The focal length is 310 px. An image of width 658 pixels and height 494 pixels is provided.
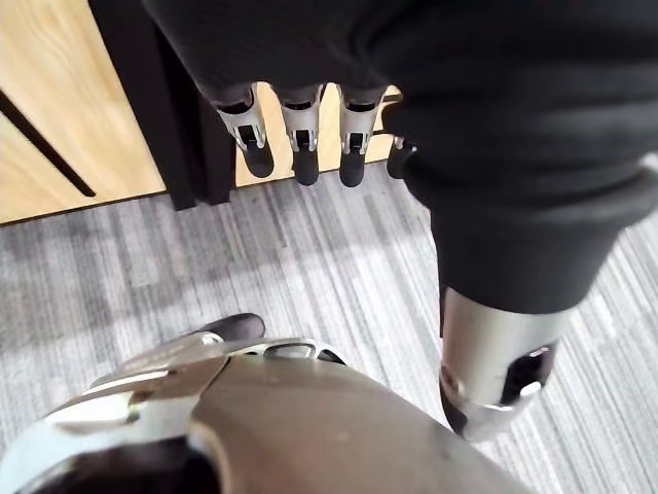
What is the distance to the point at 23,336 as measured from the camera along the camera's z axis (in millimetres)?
498

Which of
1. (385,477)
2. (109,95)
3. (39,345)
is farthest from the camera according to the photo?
(39,345)

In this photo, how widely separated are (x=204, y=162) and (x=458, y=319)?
48.9cm

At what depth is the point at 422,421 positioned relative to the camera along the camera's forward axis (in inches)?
4.15

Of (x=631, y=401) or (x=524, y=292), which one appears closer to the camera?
(x=524, y=292)

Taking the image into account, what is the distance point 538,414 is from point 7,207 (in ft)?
3.41

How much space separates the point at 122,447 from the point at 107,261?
0.56 metres

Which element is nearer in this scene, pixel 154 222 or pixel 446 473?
pixel 446 473

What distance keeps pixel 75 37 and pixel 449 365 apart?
0.38 meters

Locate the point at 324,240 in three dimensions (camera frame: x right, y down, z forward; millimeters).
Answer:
(-29, -36, 678)

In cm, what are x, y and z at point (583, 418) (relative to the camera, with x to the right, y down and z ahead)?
(57.1, 37.6, 72.2)

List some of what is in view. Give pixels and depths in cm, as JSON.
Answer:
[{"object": "wooden stand", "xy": [62, 124], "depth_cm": 33.6}]

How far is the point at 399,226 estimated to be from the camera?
0.73m

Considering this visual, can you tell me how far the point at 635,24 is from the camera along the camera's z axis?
40 mm

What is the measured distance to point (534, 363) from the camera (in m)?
0.08

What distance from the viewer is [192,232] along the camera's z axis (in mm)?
610

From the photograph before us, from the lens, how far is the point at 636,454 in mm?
734

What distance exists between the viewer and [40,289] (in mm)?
520
